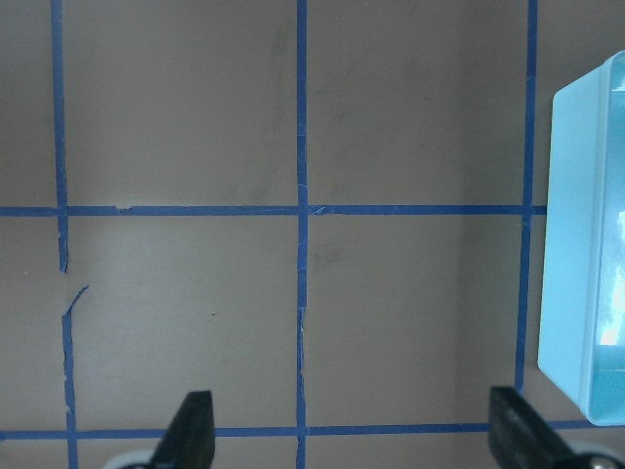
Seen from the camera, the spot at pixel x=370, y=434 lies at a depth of 49.4 cm.
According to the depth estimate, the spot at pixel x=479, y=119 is 46.7 cm from the camera.
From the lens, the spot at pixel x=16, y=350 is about 47.2 cm away.
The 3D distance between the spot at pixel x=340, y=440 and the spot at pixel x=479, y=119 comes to 37.3 cm.
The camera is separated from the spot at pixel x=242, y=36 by 45.0 cm.
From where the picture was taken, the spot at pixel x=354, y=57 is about 45.6 cm away.
